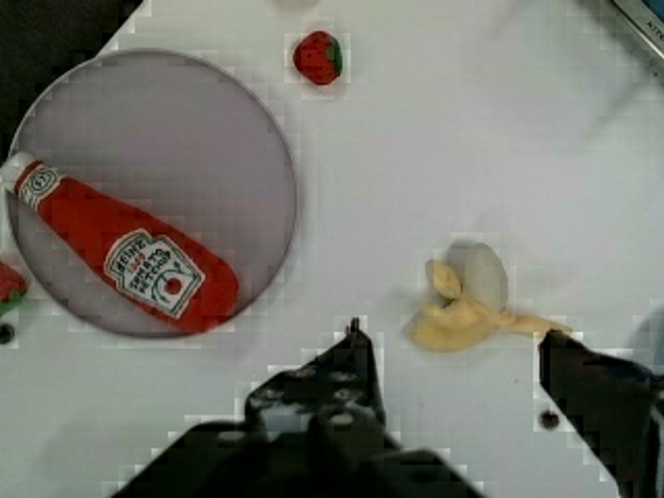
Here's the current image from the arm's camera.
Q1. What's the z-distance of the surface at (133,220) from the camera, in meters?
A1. About 0.516 m.

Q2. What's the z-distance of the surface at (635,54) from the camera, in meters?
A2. About 0.574 m.

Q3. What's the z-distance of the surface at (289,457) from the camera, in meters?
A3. About 0.108 m.

